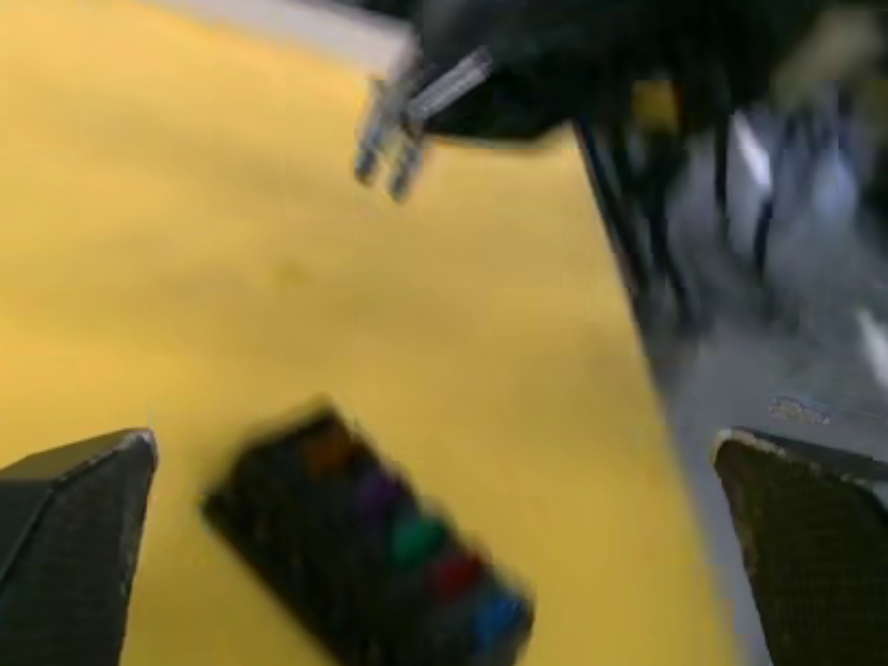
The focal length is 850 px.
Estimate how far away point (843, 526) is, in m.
0.076
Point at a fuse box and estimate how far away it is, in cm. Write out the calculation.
Pixel: (372, 565)
Opposite edges: (317, 639), (441, 515)
Apparent size = √((441 − 317)² + (639 − 515)²) = 175 px
Real size ≈ 5.0 cm
Depth = focal length × real size ÷ apparent size = 850 × 5.0 ÷ 175 = 24.3 cm
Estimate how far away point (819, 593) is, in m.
0.079
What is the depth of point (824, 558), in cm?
7.9
